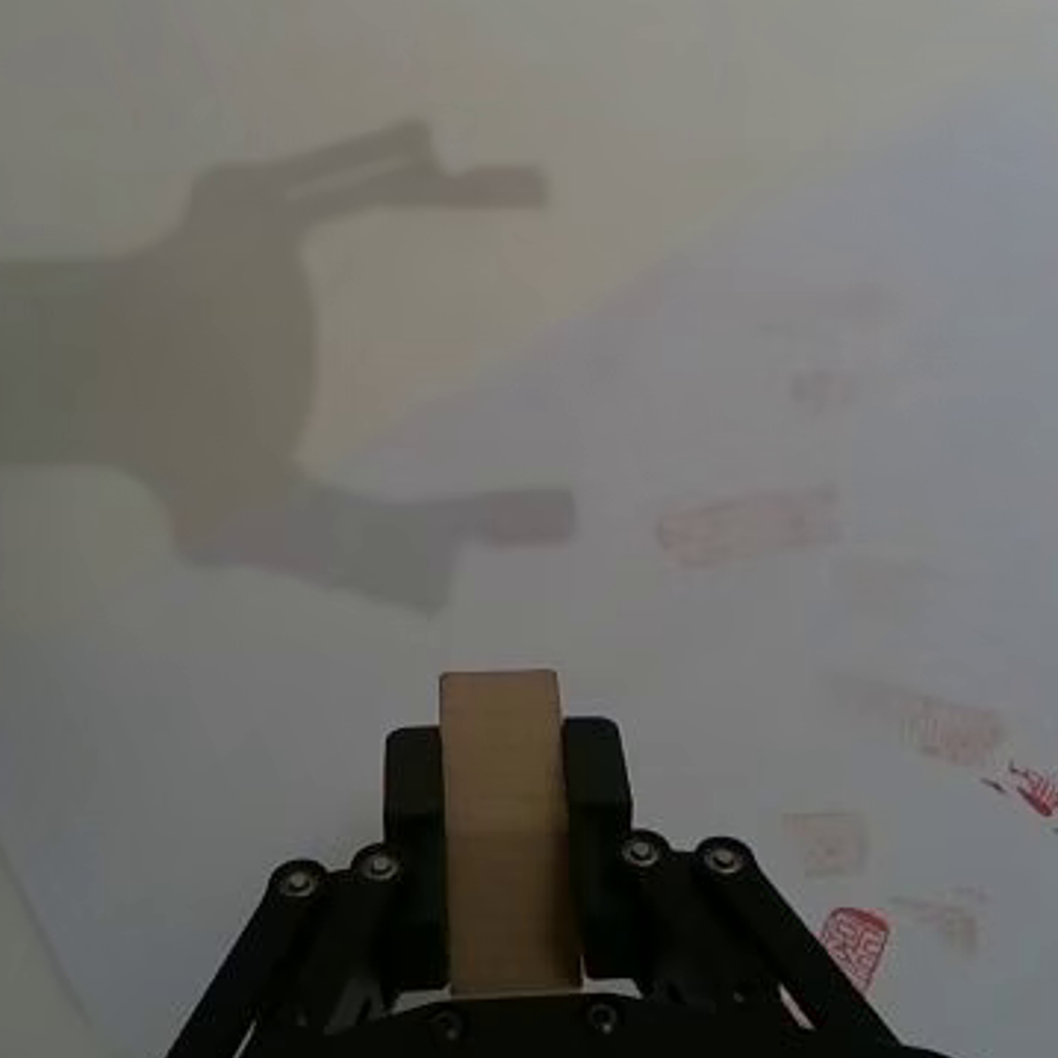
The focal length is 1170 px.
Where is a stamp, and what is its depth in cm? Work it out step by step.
Location: (773, 520)
Edges: (660, 545), (837, 509)
Apparent size = sqrt((837 - 660)^2 + (545 - 509)^2) = 181 px
Physical size: about 4.2 cm
Distance from the camera = focal length * physical size / apparent size = 1170 * 4.2 / 181 = 27.1 cm
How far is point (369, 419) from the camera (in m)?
0.269
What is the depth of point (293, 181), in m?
0.292
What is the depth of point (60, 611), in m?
0.252
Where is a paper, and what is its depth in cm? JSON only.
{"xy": [976, 590], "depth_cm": 25.7}
